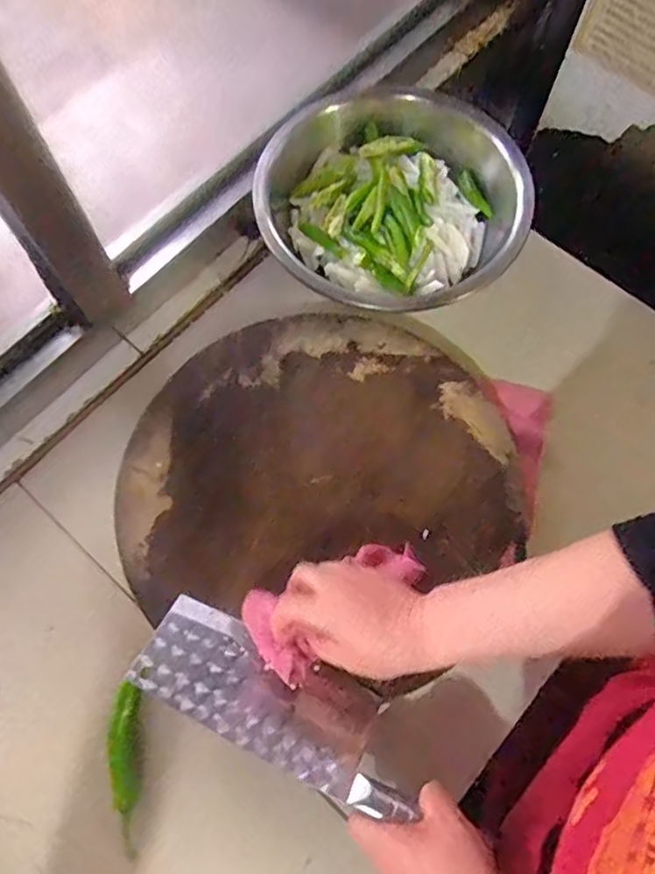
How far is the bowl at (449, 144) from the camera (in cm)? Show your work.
Edges: (251, 199), (534, 199)
True size ~ 30.9 cm
Size in the image = 534 - 251 = 283 px
Focal length ~ 620 px
Distance from the camera = focal length * true size / size in the image = 620 * 30.9 / 283 = 67.7 cm
